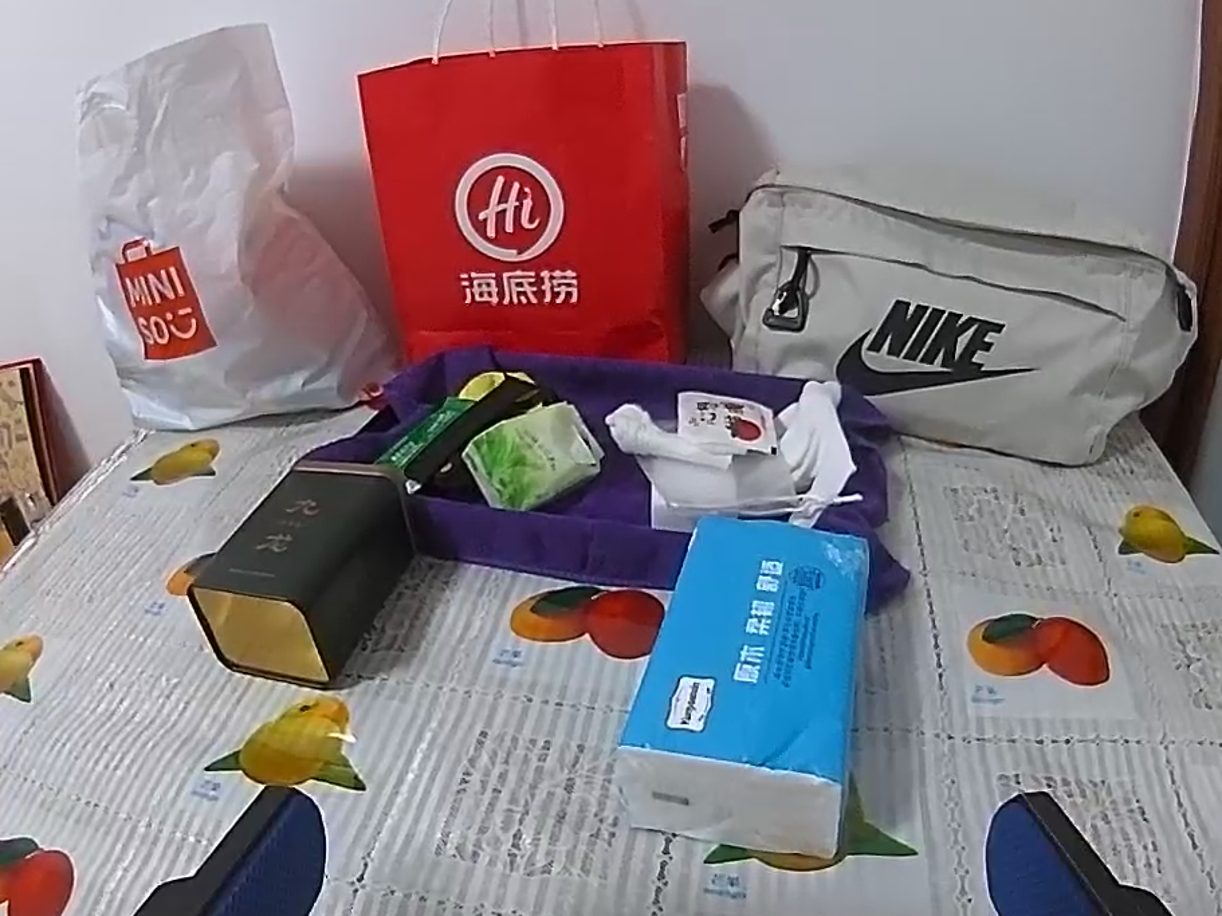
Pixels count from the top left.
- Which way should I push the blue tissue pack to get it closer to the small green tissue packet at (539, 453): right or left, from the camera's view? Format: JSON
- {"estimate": "left"}
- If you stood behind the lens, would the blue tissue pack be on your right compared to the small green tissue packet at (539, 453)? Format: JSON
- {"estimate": "yes"}
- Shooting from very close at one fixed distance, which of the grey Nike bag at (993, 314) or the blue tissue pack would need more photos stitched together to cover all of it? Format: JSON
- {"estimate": "the grey Nike bag"}
